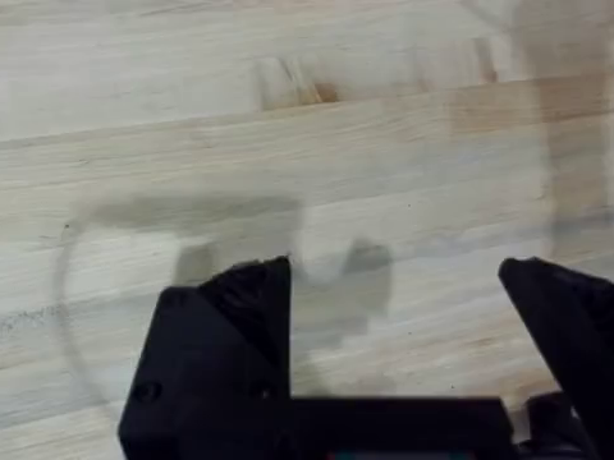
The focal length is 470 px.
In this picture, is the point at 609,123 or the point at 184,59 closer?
the point at 184,59

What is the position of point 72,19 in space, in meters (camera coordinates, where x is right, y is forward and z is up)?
(-0.195, 0.382, 0.175)

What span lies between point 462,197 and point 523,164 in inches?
2.98

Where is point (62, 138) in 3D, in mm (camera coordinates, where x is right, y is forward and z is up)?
(-203, 380, 76)

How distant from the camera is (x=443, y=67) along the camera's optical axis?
1.498 feet

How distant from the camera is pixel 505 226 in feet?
1.55

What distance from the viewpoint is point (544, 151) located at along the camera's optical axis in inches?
18.95

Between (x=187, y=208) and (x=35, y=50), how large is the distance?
0.582ft

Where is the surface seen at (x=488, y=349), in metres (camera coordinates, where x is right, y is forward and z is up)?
(0.179, 0.467, -0.119)

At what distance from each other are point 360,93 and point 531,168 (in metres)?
0.19

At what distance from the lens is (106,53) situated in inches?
15.27

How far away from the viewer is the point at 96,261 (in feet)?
1.26

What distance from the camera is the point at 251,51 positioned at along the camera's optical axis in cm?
41.5

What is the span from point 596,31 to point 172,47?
0.43m

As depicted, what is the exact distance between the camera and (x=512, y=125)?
0.47 m

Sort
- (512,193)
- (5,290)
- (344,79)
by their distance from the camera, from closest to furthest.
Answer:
(5,290) < (344,79) < (512,193)

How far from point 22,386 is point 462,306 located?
0.40m

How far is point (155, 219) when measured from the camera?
396mm

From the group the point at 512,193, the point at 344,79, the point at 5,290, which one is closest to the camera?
the point at 5,290

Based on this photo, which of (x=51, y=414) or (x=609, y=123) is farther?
(x=609, y=123)

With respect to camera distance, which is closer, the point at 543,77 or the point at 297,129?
the point at 297,129

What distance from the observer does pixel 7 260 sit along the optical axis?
37.0 cm

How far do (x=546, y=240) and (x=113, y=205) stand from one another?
0.42 meters
